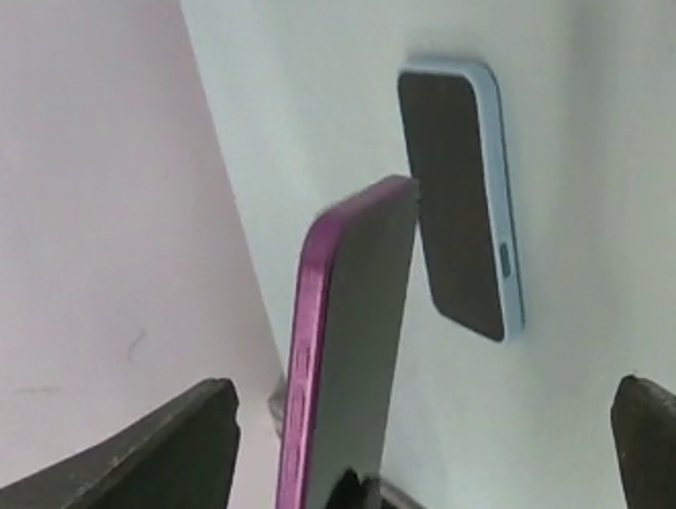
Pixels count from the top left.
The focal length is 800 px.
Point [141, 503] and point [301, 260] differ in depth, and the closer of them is point [141, 503].
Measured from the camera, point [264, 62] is 23.8 inches away.
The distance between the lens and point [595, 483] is 16.4 inches.
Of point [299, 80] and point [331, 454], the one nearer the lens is point [331, 454].
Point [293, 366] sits 7.7 inches from the camera.
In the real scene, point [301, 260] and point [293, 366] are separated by 1.0 inches, point to point.
